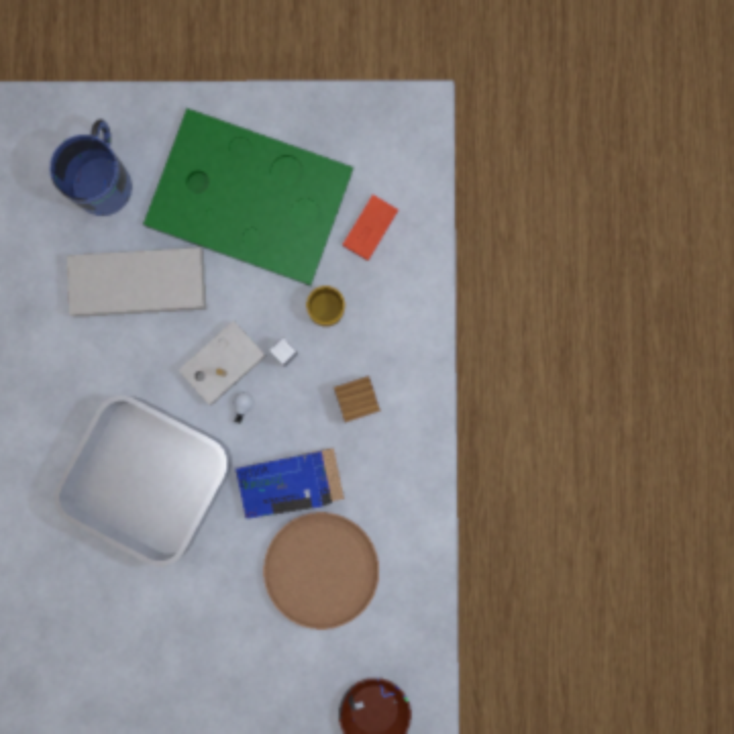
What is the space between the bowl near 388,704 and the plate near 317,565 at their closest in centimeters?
6.5
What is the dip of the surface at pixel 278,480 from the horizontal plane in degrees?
29
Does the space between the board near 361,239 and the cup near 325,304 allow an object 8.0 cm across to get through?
no
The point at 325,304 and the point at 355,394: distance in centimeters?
12.3
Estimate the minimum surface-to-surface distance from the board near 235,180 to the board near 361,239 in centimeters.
1.9
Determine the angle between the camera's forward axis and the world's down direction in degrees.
4
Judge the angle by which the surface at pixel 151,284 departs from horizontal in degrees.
0
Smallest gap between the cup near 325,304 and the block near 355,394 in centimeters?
7.1
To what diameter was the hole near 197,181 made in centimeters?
2.9
